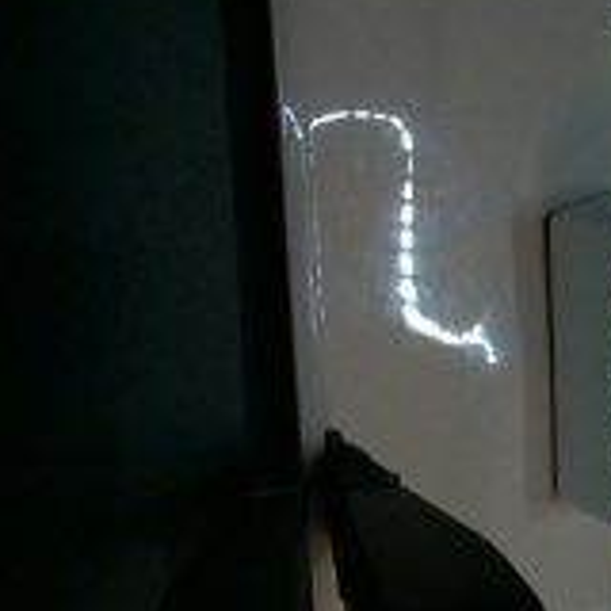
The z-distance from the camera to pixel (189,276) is 5.4in.
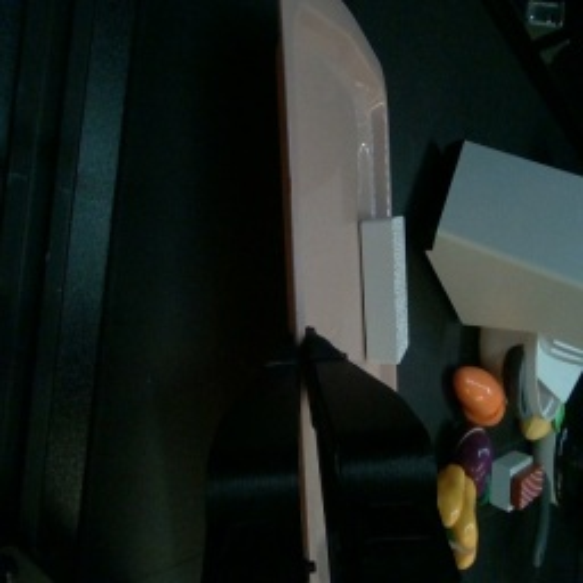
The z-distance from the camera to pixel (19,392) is 5.2in.
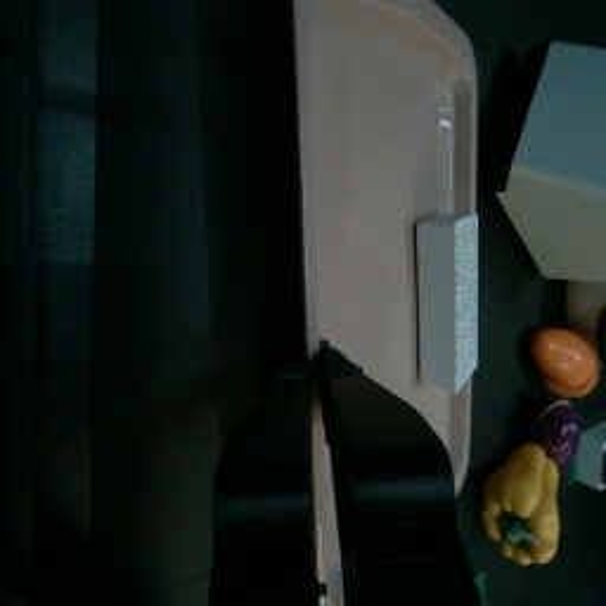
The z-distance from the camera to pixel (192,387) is 6.1in.
